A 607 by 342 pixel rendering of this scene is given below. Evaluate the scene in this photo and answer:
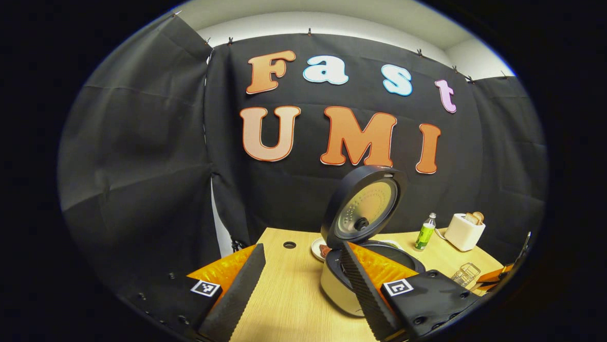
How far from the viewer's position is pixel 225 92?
2.577 feet

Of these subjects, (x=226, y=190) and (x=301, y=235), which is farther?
(x=226, y=190)

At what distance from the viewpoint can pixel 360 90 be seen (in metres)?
0.699

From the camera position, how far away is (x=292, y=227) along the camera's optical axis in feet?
2.857

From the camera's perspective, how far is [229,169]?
0.882m

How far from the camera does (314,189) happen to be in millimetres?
800

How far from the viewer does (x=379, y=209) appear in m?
0.402

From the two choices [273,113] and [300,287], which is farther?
[273,113]

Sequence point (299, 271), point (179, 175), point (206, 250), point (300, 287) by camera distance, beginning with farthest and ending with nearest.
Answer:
point (206, 250)
point (179, 175)
point (299, 271)
point (300, 287)

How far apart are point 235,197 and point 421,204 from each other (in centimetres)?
112.0

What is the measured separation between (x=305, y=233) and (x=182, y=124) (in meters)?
0.888

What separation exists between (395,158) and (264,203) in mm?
750

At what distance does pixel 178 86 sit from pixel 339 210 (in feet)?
3.075

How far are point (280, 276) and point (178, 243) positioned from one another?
20.93 inches

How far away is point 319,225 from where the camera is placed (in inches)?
32.53

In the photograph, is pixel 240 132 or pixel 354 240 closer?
pixel 354 240

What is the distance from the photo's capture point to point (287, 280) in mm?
410

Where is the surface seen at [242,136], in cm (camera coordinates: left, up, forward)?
(32.2, 21.0, 81.6)

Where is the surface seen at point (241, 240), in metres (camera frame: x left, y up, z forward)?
(0.430, -0.546, 0.982)

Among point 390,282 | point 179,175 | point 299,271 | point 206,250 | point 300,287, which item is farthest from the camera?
point 206,250

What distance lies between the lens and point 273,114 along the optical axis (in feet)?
2.490

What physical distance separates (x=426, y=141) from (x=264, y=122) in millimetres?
883

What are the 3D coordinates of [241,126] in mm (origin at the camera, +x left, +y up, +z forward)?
(330, 275, 810)
